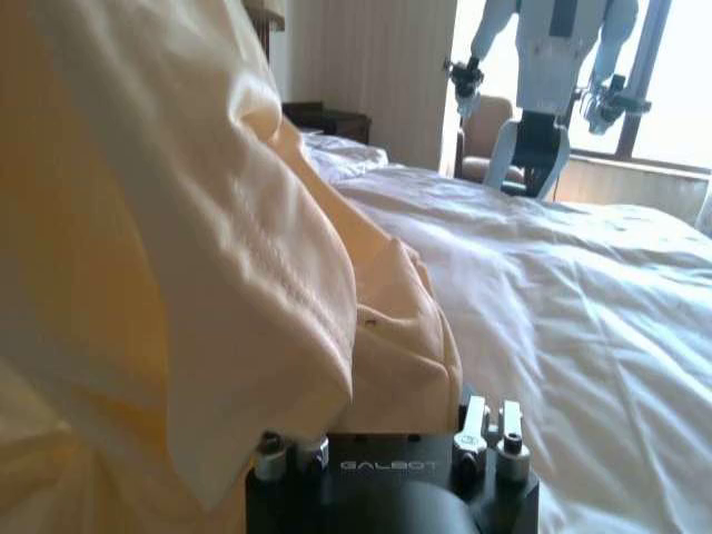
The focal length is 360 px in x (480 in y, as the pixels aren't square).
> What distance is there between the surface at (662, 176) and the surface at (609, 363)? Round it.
415 cm
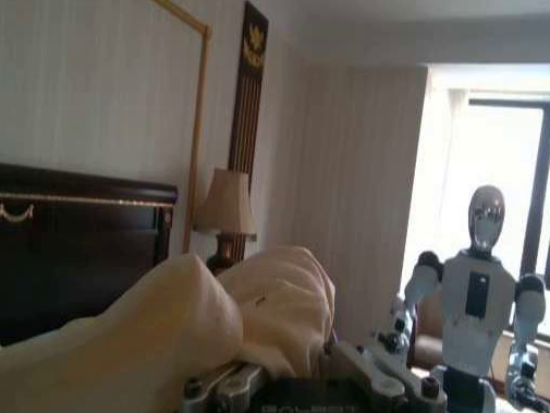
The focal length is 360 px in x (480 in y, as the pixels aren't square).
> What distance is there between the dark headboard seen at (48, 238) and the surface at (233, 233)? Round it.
100 cm
